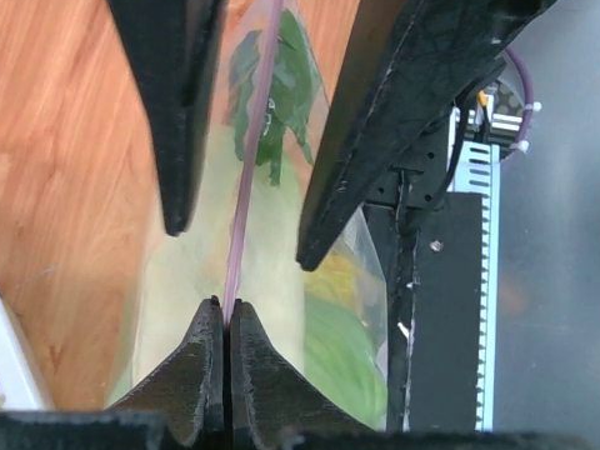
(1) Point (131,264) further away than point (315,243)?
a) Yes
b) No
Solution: a
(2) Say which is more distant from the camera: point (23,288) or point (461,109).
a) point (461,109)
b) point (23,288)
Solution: a
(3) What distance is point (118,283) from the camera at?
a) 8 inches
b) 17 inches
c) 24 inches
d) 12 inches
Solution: b
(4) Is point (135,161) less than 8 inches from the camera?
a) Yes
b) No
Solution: b
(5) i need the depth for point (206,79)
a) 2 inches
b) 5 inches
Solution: b
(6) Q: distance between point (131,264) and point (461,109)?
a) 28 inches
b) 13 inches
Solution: b
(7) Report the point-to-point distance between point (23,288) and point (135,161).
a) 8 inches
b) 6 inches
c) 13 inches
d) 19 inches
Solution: b
